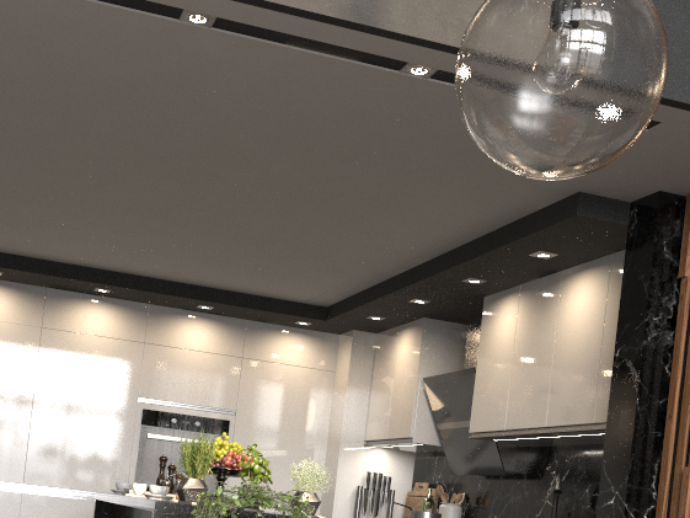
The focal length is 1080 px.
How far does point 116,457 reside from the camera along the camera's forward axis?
7551mm

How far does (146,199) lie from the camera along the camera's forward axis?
5.55 meters

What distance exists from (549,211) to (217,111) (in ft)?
5.25

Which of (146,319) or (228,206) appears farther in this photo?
(146,319)

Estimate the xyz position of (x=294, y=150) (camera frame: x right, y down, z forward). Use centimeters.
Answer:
(-21, -43, 462)

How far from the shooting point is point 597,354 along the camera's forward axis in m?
5.21

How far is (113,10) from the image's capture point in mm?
3510

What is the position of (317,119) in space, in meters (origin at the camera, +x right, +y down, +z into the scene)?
(-0.11, -0.51, 4.25)

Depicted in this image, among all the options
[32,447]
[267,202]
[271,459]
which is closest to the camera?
[267,202]

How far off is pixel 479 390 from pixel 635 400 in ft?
6.12

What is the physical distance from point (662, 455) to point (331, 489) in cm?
378

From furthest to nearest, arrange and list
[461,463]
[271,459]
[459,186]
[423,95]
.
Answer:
[271,459], [461,463], [459,186], [423,95]

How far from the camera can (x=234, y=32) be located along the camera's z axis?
3.60m

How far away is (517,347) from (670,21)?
8.09 feet

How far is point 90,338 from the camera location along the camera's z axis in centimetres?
765

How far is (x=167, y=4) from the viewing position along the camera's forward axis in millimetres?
3438

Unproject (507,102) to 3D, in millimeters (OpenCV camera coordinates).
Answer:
(176, -165, 1266)

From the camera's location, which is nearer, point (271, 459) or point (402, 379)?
point (402, 379)

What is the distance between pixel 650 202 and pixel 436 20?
161 centimetres

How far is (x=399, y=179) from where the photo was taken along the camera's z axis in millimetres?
4842

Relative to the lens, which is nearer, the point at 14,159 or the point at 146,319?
the point at 14,159

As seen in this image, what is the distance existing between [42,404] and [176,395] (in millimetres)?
968

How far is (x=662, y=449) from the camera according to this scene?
4.46 metres
